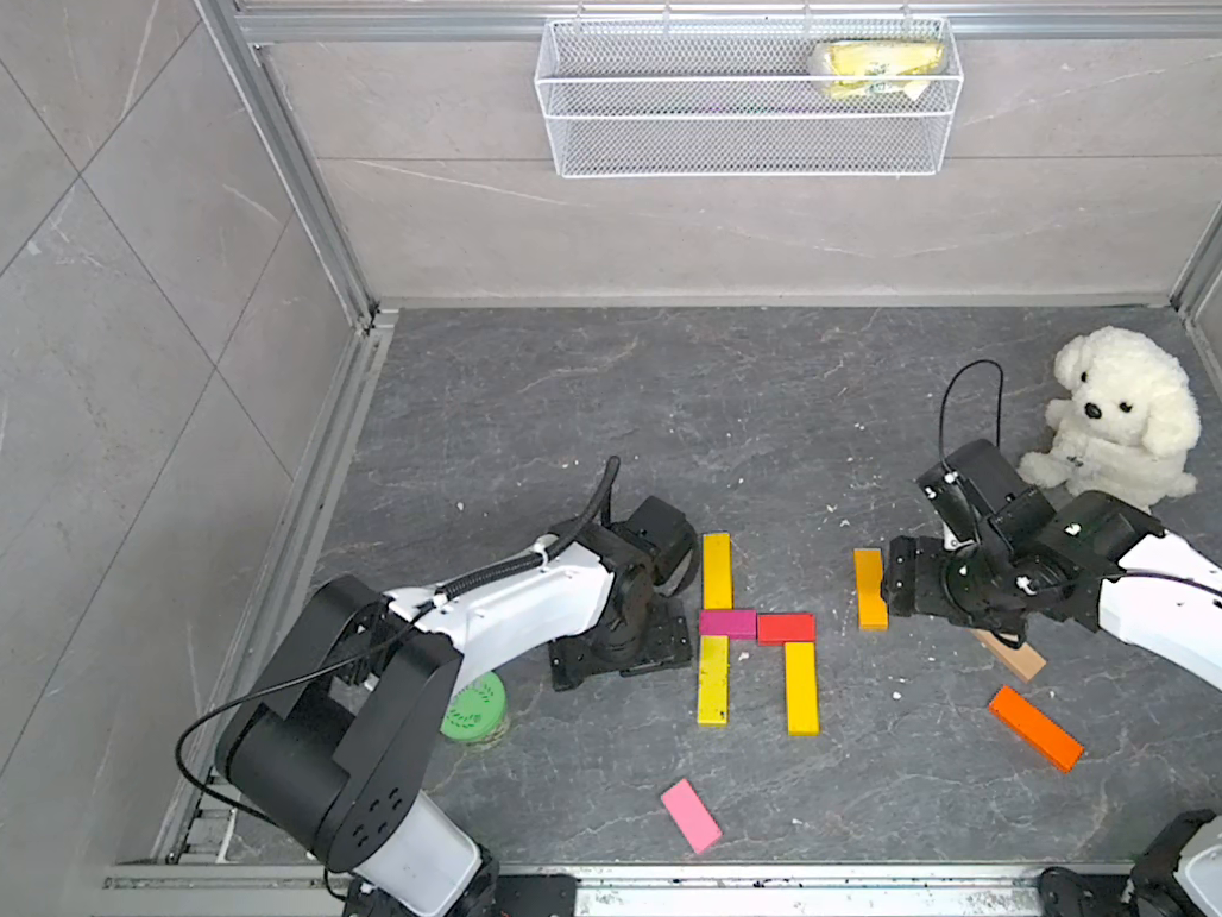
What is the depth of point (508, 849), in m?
0.796
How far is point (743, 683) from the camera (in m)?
0.890
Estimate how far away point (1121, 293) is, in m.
1.269
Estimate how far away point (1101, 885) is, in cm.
76.6
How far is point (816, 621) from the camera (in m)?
0.925
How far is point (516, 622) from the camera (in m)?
0.553
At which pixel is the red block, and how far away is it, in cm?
(774, 629), 91.9 cm
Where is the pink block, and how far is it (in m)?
(680, 801), 0.809 m
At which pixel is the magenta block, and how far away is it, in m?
(741, 621), 0.926 m
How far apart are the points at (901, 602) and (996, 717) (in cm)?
22.8
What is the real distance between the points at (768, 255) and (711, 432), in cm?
28.1
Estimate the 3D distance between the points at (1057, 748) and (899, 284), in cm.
65.0
